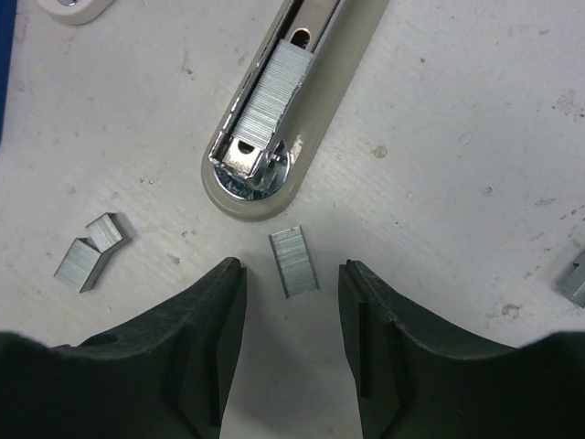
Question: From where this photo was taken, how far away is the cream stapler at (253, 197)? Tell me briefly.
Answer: Maybe 5.7 inches.

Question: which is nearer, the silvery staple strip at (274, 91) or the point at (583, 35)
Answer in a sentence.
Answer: The nearer one is the silvery staple strip at (274, 91).

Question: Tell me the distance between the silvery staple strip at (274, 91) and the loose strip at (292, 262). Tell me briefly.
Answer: Straight line: 2.5 inches.

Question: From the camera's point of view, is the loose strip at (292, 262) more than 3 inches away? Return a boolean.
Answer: true

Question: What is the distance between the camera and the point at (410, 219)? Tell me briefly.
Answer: Roughly 5.9 inches.

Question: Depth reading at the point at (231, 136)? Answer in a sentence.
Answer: That's 5.0 inches.

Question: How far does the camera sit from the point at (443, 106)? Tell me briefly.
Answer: 5.9 inches from the camera.

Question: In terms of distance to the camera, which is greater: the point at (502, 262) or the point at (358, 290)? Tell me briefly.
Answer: Probably the point at (502, 262).

